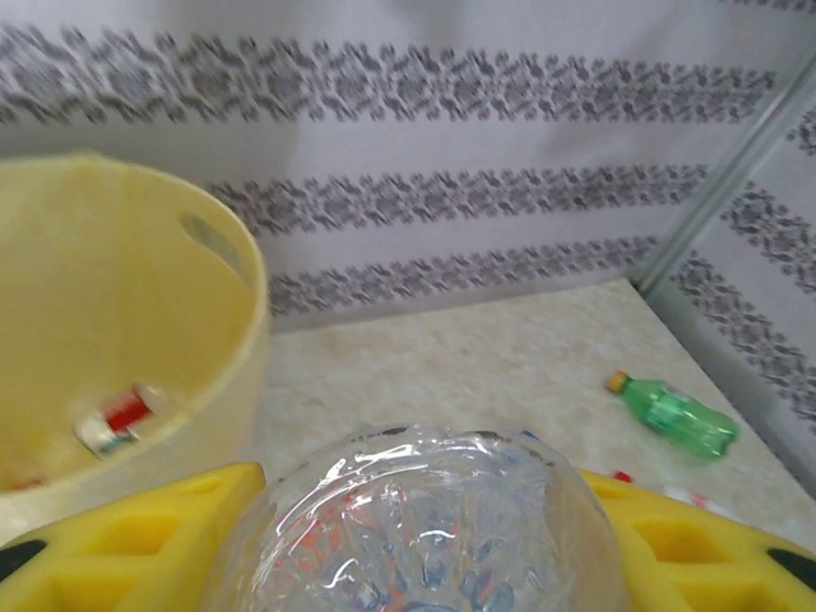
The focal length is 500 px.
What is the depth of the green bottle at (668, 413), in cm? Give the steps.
Real span ≈ 6.0 cm
Opposite edges: (659, 431), (681, 391)
Span in pixels = √((681 - 659)² + (431 - 391)²) = 46 px
Distance = focal length × real span / span in pixels = 500 × 6.0 / 46 = 65.2 cm
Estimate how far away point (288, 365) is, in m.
0.641
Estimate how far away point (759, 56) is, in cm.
59.3
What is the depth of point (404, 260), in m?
0.655
